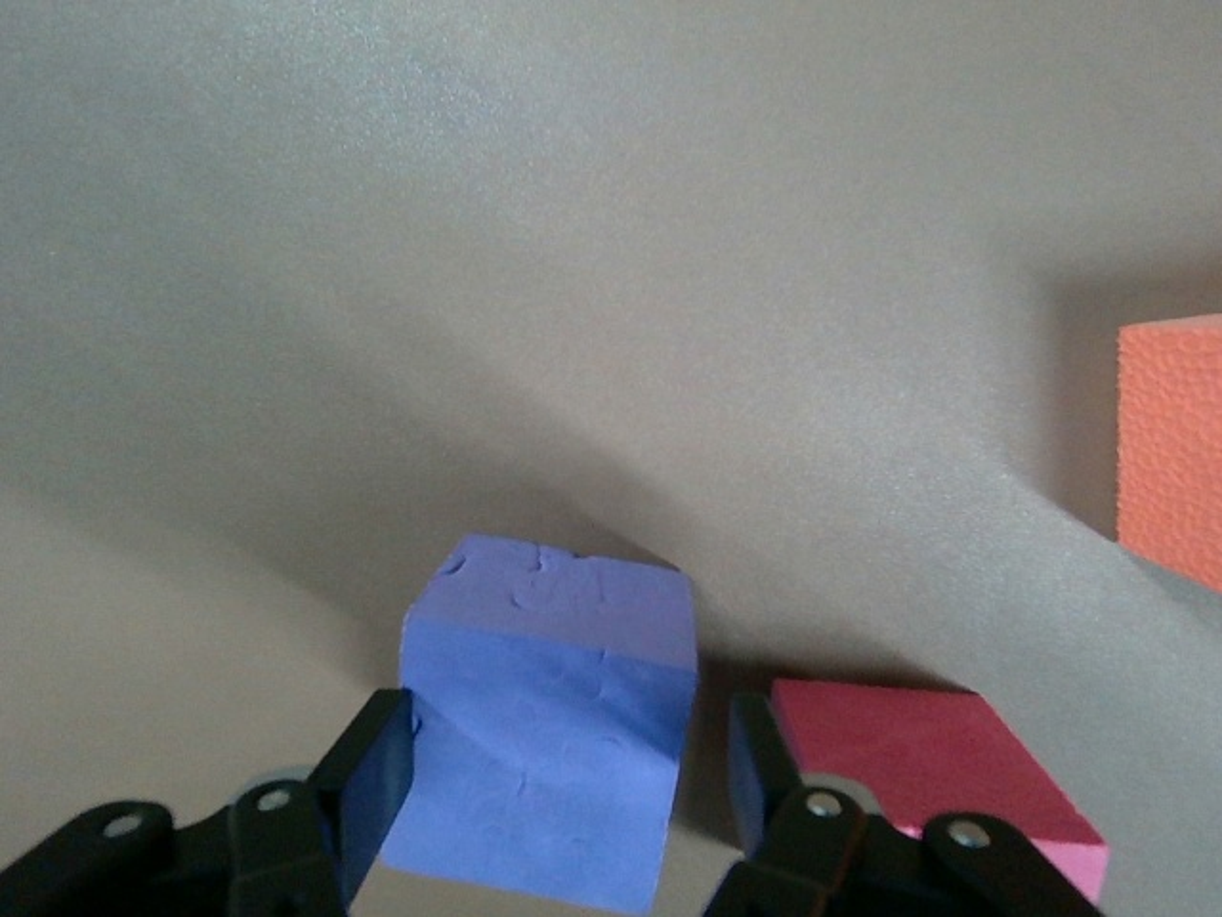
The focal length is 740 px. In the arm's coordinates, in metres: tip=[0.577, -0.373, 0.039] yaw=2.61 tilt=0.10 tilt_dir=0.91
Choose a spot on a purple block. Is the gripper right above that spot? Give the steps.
Purple block: at (545, 715)
Spot straight below the gripper: (570, 746)
Offset right in the image ≈ -0.004 m
Offset up in the image ≈ 0.013 m
Image right, in the arm's axes = (cos(yaw), sin(yaw)) = (cos(2.61), sin(2.61)) = (-0.862, 0.507)
Image up, in the arm's axes = (-sin(yaw), cos(yaw)) = (-0.507, -0.862)
Move = offset right × image right + offset up × image up = -0.004 × (-0.862, 0.507) + 0.013 × (-0.507, -0.862) = (-0.003, -0.013) m
Goal = tip + move = (0.577, -0.373) + (-0.003, -0.013) = (0.574, -0.386) m
Distance to move = √((-0.003)² + (-0.013)²) = 0.013 m
Lined up (within 0.02 m)? 0.013 < 0.02, so yes
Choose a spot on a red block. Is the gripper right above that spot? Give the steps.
Red block: at (936, 755)
Spot straight below the gripper: (570, 746)
Offset right in the image ≈ 0.086 m
Offset up in the image ≈ -0.011 m
Image right, in the arm's axes = (cos(yaw), sin(yaw)) = (cos(2.61), sin(2.61)) = (-0.862, 0.507)
Image up, in the arm's axes = (-sin(yaw), cos(yaw)) = (-0.507, -0.862)
Move = offset right × image right + offset up × image up = 0.086 × (-0.862, 0.507) + (-0.011) × (-0.507, -0.862) = (-0.069, 0.053) m
Goal = tip + move = (0.577, -0.373) + (-0.069, 0.053) = (0.508, -0.320) m
Distance to move = √((-0.069)² + 0.053²) = 0.087 m
Lined up (within 0.02 m)? 0.087 ≥ 0.02, so no
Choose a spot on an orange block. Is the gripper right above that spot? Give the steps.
Orange block: at (1167, 449)
Spot straight below the gripper: (570, 746)
Offset right in the image ≈ 0.142 m
Offset up in the image ≈ 0.060 m
Image right, in the arm's axes = (cos(yaw), sin(yaw)) = (cos(2.61), sin(2.61)) = (-0.862, 0.507)
Image up, in the arm's axes = (-sin(yaw), cos(yaw)) = (-0.507, -0.862)
Move = offset right × image right + offset up × image up = 0.142 × (-0.862, 0.507) + 0.060 × (-0.507, -0.862) = (-0.153, 0.020) m
Goal = tip + move = (0.577, -0.373) + (-0.153, 0.020) = (0.424, -0.353) m
Distance to move = √((-0.153)² + 0.020²) = 0.154 m
Lined up (within 0.02 m)? 0.154 ≥ 0.02, so no
